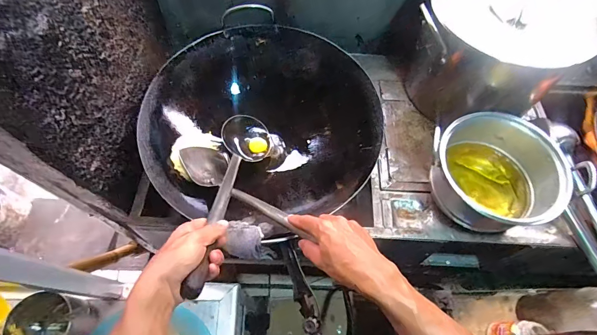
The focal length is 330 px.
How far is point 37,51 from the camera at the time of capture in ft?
1.476

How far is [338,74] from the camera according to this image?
0.743 metres

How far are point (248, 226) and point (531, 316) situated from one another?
54.0 cm

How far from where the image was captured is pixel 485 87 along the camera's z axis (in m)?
0.671

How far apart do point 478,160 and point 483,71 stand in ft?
0.603

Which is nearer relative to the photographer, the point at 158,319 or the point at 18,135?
the point at 158,319

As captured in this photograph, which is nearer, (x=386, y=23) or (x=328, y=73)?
(x=328, y=73)

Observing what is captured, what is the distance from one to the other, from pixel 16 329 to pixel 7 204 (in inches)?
48.83

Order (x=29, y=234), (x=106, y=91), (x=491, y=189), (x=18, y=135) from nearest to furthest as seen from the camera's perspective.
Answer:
(x=18, y=135)
(x=106, y=91)
(x=491, y=189)
(x=29, y=234)

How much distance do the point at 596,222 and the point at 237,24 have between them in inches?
32.87

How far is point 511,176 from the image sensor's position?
26.71 inches

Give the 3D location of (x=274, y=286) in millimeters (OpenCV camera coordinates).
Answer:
(-92, 466, 1295)

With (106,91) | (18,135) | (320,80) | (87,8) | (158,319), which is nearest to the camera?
(158,319)

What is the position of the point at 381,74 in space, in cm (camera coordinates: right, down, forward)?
(21.5, -24.0, 85.7)

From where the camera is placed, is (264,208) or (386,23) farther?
(386,23)

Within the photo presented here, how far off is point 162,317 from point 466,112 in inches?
27.77

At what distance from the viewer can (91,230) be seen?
1.573 metres

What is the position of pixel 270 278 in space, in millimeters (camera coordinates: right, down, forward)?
(-112, 441, 1309)

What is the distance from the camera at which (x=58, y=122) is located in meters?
0.500

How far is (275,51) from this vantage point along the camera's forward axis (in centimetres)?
76.5

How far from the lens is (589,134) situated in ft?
2.340

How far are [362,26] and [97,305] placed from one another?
83.7cm

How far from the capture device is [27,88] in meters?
0.437
